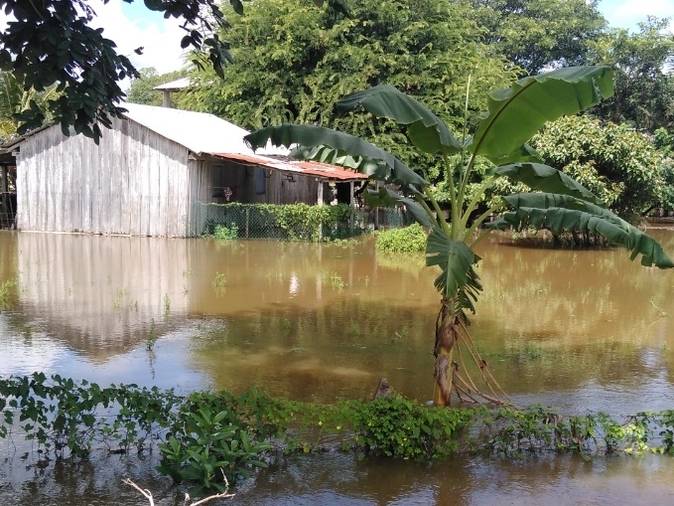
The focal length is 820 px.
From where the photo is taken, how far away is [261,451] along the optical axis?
6.84 metres

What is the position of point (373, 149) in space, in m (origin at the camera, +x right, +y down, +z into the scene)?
(0.37, -1.01, 8.04)

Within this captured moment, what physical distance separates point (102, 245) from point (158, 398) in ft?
64.4

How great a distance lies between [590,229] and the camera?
24.6 feet

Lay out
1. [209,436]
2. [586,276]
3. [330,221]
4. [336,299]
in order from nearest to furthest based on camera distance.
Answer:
[209,436], [336,299], [586,276], [330,221]

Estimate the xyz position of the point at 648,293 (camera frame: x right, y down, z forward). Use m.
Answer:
(7.00, 0.92, 17.99)

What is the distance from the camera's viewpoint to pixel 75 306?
14.9 meters

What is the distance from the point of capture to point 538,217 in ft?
25.4

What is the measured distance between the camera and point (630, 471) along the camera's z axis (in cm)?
736

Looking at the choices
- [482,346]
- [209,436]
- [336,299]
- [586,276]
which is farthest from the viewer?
[586,276]

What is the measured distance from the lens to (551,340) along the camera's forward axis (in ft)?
43.3

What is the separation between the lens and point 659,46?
40342 mm

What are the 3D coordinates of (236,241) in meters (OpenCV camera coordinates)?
(-3.31, -0.38, 27.24)

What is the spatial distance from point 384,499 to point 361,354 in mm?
5047

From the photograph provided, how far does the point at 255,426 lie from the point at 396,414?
49.8 inches

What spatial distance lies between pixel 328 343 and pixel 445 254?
17.6ft

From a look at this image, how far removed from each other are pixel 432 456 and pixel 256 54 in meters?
26.1

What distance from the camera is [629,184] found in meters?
28.5

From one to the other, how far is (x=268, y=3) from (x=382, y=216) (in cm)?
920

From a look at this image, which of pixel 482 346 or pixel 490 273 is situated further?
pixel 490 273

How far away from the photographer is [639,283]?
19.5 m

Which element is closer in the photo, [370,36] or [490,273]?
[490,273]

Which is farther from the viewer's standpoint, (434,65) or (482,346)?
(434,65)
